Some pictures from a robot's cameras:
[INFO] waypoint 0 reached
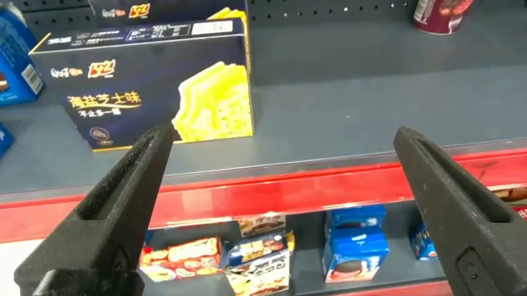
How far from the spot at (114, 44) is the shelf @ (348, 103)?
229 millimeters
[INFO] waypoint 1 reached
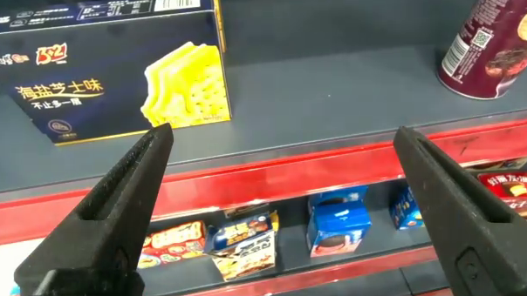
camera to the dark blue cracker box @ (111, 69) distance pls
209 millimeters
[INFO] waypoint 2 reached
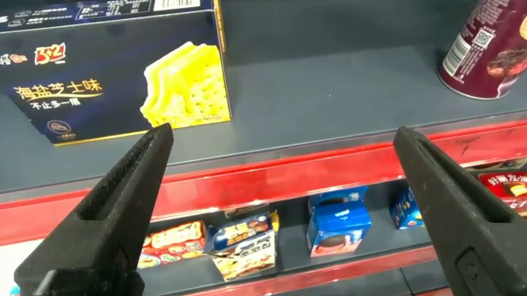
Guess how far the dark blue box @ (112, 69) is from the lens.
208 millimeters
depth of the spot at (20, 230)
239 millimeters
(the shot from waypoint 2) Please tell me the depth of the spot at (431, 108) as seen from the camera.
275 millimeters
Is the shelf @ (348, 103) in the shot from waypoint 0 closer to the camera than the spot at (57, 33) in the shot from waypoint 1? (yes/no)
no
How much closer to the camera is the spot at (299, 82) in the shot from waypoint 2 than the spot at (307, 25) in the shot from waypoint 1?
60 millimeters
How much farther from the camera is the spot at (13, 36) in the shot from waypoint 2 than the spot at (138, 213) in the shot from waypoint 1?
91 millimeters
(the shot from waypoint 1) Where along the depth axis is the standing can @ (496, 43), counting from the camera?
235 millimeters
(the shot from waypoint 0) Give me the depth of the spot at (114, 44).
215 millimeters
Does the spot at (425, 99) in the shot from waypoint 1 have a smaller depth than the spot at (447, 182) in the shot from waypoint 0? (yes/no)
no
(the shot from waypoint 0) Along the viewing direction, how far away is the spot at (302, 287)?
549 millimeters
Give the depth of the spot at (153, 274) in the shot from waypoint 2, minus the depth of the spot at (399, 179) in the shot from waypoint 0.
283 millimeters
